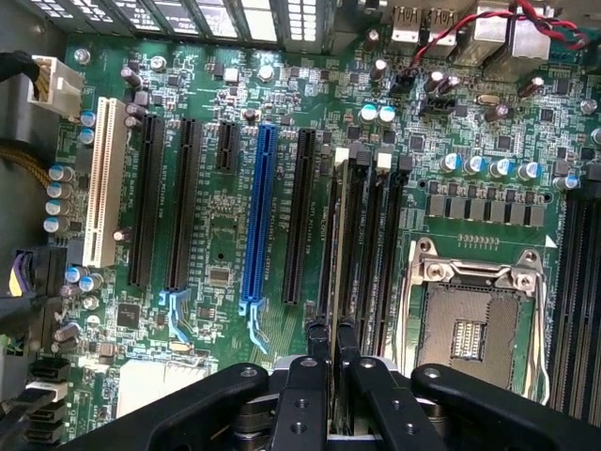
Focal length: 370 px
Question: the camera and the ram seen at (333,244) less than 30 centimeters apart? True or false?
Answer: true

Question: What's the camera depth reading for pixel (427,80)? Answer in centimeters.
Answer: about 19.1 centimeters

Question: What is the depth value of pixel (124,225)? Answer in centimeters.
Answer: about 20.0 centimeters

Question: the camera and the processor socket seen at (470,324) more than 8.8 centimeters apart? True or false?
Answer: true

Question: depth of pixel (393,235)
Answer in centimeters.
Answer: about 19.4 centimeters

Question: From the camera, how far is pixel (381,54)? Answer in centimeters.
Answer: about 19.6 centimeters

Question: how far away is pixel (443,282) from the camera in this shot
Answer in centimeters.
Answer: about 19.3 centimeters

